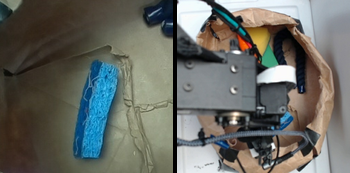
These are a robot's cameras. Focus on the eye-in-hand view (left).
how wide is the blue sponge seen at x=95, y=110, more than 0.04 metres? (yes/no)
no
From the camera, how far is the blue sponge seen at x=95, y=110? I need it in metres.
around 0.160 metres
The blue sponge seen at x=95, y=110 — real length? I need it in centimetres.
around 6.9 centimetres
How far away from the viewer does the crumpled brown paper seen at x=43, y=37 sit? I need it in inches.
around 6.9 inches
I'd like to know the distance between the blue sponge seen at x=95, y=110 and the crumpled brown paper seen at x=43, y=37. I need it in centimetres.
around 7.3 centimetres
